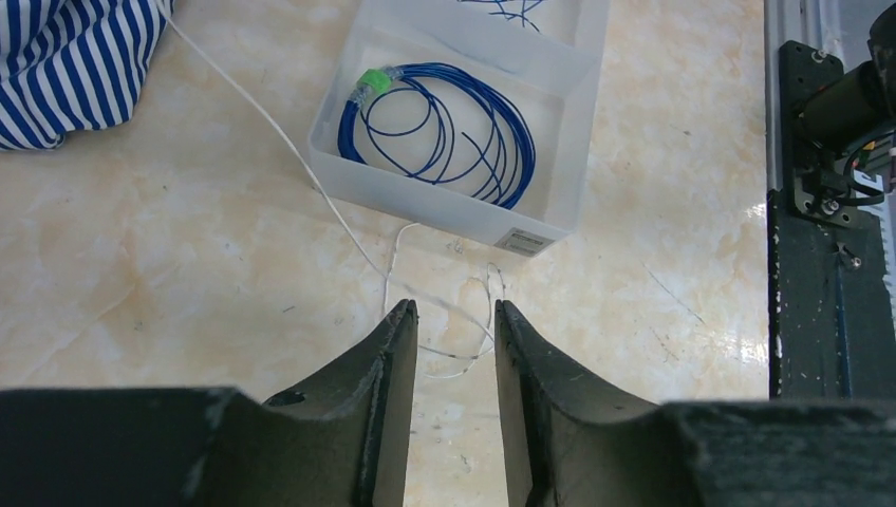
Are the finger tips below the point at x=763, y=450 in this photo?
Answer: No.
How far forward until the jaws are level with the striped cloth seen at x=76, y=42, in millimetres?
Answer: The striped cloth seen at x=76, y=42 is 184 mm ahead.
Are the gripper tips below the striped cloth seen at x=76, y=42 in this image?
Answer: Yes.
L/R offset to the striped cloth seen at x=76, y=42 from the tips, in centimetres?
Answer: It comes to 22.3 cm to the left.
